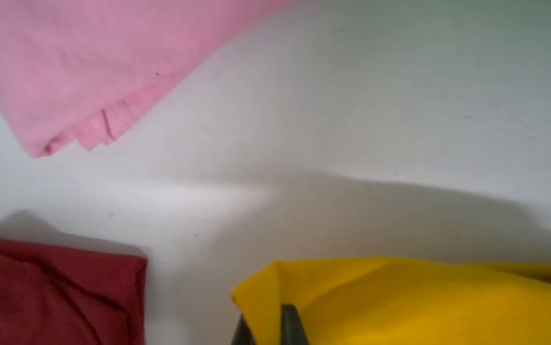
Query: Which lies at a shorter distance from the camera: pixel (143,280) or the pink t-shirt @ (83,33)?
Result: the pink t-shirt @ (83,33)
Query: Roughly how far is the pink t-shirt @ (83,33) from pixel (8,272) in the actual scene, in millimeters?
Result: 128mm
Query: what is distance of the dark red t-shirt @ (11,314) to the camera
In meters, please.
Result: 0.146m
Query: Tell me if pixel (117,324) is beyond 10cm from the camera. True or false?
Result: true
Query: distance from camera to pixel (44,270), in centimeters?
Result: 14.1cm
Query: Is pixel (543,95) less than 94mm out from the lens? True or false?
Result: false
